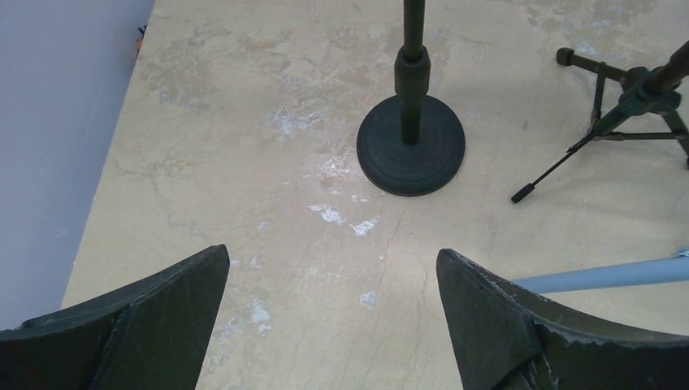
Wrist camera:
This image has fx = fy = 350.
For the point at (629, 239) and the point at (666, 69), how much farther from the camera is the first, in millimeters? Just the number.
85

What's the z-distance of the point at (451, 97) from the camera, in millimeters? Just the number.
372

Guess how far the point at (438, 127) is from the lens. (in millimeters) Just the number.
349

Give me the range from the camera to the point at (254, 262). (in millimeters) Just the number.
361

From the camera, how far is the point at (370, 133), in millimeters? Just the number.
358

